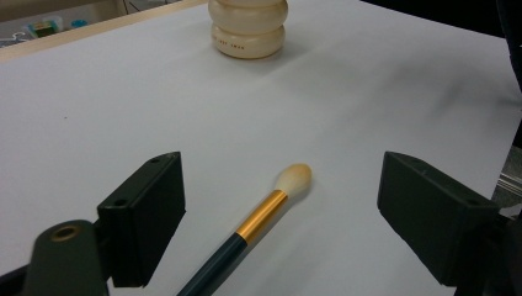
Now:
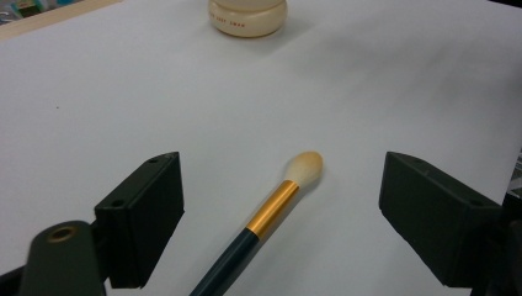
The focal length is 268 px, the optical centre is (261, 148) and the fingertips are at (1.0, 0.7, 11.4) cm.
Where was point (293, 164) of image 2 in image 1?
[283, 175]
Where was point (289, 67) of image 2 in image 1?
[285, 86]
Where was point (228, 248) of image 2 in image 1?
[217, 251]
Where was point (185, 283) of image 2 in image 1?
[174, 283]
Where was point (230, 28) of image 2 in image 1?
[231, 50]
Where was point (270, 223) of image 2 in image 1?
[259, 229]
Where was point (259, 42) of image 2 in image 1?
[257, 63]
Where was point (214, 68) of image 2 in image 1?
[214, 86]
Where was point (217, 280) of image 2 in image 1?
[205, 281]
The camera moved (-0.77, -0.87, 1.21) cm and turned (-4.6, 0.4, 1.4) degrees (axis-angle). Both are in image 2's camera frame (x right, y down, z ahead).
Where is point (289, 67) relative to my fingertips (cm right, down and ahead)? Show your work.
In image 1: (285, 86)
Lens distortion: small
With the camera's turn undone = (285, 86) rotated by (4.6, -0.4, -1.4) degrees = (282, 62)
Shift in x = 282 - 289 = -7 px, too small to triangulate
Depth: about 30.4 cm
Right of the camera = (x - centre x) * depth / focal length = (289 - 261) * 30.4 / 268 = 3.2 cm
Down from the camera = (y - centre y) * depth / focal length = (67 - 148) * 30.4 / 268 = -9.2 cm
From the fingertips = (right, down, depth) - fingertips = (3.2, -9.2, 30.4) - (1.0, 0.7, 11.4) = (2.2, -9.9, 19.0) cm
Between the fingers? no
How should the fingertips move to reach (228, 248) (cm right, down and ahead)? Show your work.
In image 1: (217, 251)
Lens distortion: small
With the camera's turn undone = (217, 251) rotated by (4.6, -0.4, -1.4) degrees = (218, 228)
Shift in y = 228 - 248 = -20 px
Pixels from centre = 228 - 148 = 80 px
Depth = (focal length * move down - pixels from centre * move ahead) / shift = (268 * (-0.87) - 80 * 1.21) / (-20) = (-233.16 - 96.8) / (-20) = -329.96 / (-20) = 16.5 cm
Right of the camera = (x - centre x) * depth / focal length = (228 - 261) * 16.5 / 268 = -2.0 cm
Down from the camera = (y - centre y) * depth / focal length = (248 - 148) * 16.5 / 268 = 6.2 cm
From the fingertips = (right, down, depth) - fingertips = (-2.0, 6.2, 16.5) - (1.0, 0.7, 11.4) = (-3.0, 5.5, 5.1) cm
Between the fingers? no
